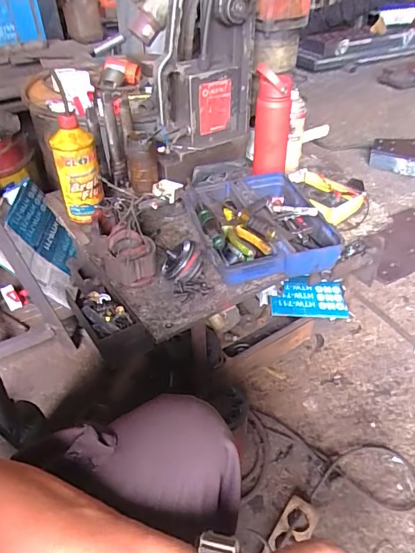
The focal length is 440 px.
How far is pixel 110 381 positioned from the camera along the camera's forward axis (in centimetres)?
102.3

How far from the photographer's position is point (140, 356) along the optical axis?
1.016 meters

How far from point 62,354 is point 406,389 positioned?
32.07 inches

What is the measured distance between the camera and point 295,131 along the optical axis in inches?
40.61

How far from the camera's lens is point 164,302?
77.8 centimetres

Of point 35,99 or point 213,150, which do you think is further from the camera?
point 35,99

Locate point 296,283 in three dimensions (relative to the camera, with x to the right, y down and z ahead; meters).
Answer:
(0.215, 0.017, 1.057)

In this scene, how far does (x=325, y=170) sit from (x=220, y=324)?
0.525 m

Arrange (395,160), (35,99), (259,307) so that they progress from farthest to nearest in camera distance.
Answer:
(395,160) → (35,99) → (259,307)

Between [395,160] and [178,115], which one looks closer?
[178,115]

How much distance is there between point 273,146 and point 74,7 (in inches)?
62.36

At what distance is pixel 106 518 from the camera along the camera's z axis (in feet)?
1.127

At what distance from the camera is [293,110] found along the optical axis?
3.283 ft

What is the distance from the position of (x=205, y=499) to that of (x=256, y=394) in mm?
599

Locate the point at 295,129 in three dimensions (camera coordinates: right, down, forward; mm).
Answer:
(206, -346, 1026)

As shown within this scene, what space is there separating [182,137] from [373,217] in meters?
0.468

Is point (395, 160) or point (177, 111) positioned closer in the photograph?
point (177, 111)

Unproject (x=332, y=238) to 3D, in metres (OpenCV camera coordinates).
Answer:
(0.238, -0.072, 0.833)

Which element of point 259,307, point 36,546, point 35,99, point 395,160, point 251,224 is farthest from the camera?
point 395,160

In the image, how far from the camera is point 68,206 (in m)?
0.930

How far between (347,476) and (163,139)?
2.641 ft

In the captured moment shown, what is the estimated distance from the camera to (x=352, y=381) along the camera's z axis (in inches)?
39.38

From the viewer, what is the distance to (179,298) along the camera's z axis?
2.570 ft
